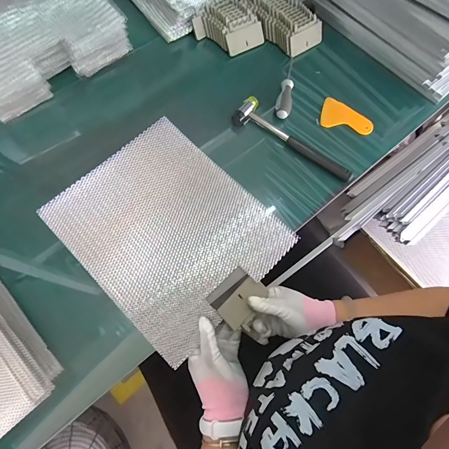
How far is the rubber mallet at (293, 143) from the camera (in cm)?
54.8
